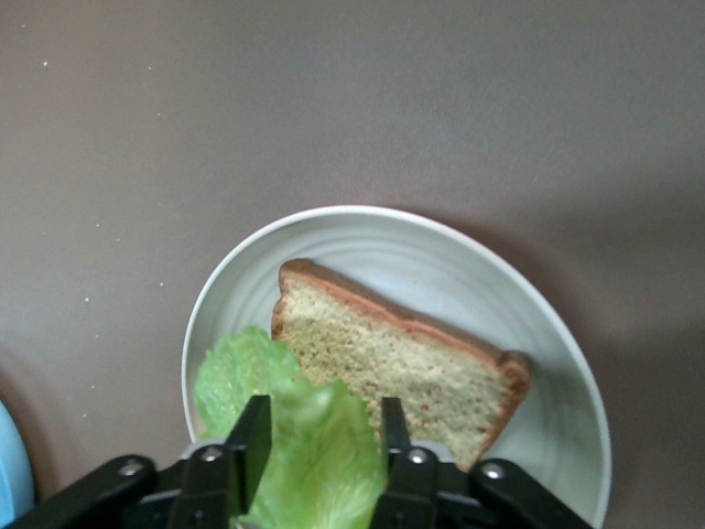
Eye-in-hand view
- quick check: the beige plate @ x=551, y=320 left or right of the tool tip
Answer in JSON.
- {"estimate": "right"}
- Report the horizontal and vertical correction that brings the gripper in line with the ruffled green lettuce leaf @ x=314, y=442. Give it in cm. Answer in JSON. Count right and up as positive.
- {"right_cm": -0.4, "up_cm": -0.1}
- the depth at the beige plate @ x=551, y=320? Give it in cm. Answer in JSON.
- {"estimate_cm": 15.2}
